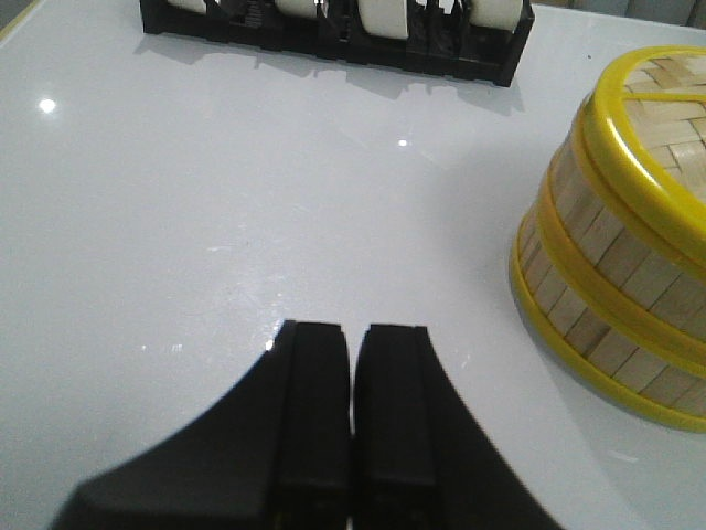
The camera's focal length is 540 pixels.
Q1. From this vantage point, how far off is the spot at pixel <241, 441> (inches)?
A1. 3.0

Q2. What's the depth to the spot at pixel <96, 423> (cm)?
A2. 30.0

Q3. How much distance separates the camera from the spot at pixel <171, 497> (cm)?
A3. 6.4

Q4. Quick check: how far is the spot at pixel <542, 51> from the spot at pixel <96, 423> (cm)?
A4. 62.5

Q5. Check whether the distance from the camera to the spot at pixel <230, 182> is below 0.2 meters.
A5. Nope.

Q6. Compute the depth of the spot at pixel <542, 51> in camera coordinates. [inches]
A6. 26.5

